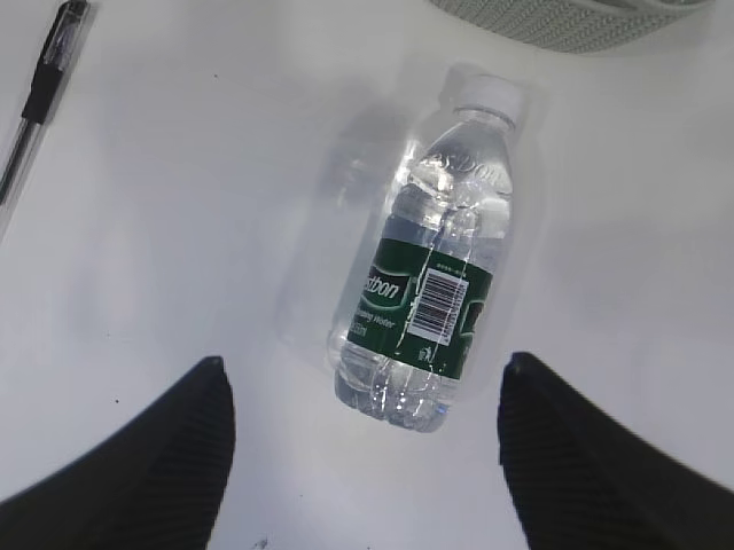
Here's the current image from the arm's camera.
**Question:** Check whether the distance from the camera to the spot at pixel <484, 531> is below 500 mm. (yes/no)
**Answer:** Yes.

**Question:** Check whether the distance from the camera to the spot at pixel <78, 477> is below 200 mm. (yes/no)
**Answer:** Yes.

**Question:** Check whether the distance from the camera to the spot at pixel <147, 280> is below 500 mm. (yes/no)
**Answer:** Yes.

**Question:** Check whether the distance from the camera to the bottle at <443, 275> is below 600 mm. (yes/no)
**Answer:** Yes.

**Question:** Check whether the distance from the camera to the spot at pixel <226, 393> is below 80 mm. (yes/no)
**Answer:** No.

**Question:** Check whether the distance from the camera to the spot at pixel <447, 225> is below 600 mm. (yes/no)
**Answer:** Yes.

